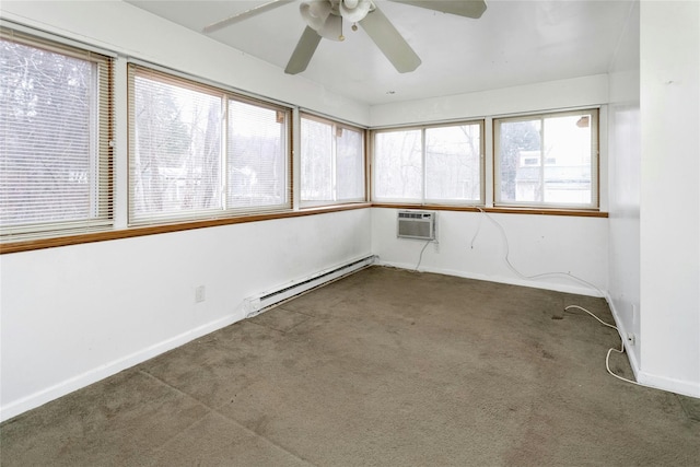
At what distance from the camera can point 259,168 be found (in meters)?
3.64

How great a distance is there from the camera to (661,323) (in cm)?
213

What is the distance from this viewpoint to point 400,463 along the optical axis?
159 cm

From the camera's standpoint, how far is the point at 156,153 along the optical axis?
8.85 feet

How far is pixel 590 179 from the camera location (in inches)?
160

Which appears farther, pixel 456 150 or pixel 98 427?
pixel 456 150

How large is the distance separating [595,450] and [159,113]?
3248 mm

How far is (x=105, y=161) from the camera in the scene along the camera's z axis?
2367 millimetres

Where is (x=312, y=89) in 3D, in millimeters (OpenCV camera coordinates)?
(-417, -1597, 4129)

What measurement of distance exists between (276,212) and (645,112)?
9.81 feet

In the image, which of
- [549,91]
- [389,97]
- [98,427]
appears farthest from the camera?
[389,97]

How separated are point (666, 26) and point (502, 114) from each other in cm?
236

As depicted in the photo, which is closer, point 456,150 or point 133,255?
point 133,255

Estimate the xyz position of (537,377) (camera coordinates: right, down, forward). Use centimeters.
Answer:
(115, 88, 229)

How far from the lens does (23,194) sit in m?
2.04

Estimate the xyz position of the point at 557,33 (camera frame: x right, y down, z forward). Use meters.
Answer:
(1.58, -1.53, 2.85)

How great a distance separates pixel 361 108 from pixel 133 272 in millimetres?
3671

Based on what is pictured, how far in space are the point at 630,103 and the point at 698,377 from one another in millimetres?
1737

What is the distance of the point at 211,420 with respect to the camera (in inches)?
73.7

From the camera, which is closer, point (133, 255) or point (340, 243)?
point (133, 255)

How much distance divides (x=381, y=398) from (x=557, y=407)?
36.6 inches

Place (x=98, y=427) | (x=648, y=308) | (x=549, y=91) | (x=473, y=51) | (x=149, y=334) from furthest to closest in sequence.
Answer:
1. (x=549, y=91)
2. (x=473, y=51)
3. (x=149, y=334)
4. (x=648, y=308)
5. (x=98, y=427)

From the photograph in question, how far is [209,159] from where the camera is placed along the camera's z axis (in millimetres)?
3111
